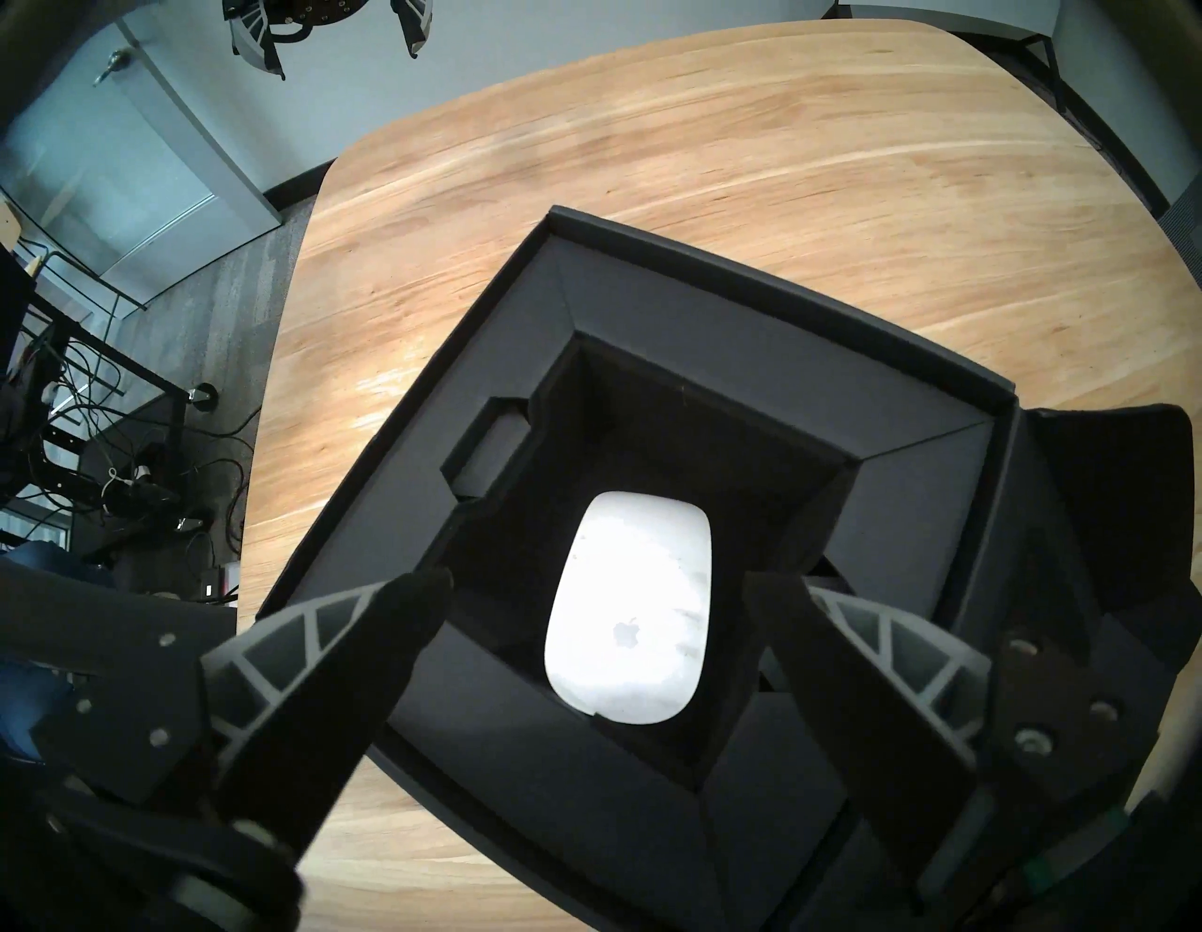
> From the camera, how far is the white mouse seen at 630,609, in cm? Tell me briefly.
From the lens, the white mouse seen at 630,609 is about 16.4 cm away.
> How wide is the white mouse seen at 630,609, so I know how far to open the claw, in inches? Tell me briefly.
The real-world width of the white mouse seen at 630,609 is close to 2.2 in.
